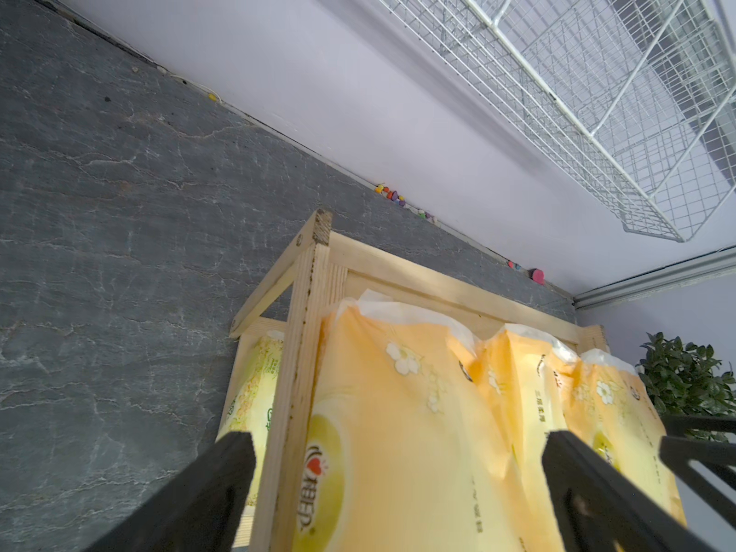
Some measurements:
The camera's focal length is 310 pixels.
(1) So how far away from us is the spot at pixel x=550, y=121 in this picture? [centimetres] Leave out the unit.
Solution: 22.9
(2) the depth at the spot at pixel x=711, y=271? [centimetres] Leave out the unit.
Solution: 59.6
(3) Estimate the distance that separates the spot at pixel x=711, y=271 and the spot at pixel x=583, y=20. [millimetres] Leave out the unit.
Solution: 625
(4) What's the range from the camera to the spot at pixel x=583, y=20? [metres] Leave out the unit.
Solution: 0.308
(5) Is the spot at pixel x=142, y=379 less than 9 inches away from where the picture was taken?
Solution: Nope
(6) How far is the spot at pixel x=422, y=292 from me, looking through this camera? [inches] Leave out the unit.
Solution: 8.0
